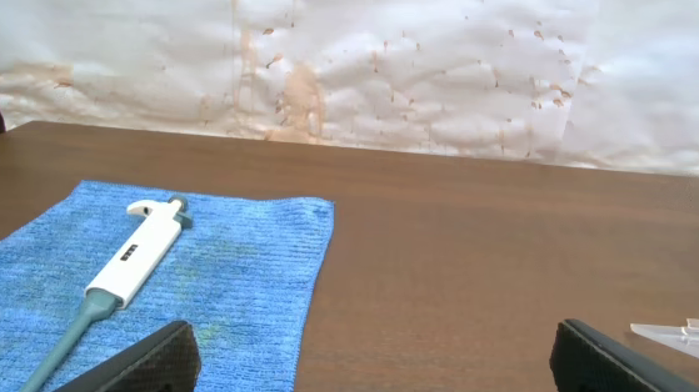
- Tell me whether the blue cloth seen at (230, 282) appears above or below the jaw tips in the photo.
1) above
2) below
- 1
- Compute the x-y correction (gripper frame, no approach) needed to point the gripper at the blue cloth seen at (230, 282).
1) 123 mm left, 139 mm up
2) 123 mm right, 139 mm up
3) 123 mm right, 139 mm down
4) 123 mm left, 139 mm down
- 4
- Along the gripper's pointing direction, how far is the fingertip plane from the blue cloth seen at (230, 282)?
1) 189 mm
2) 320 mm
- 1
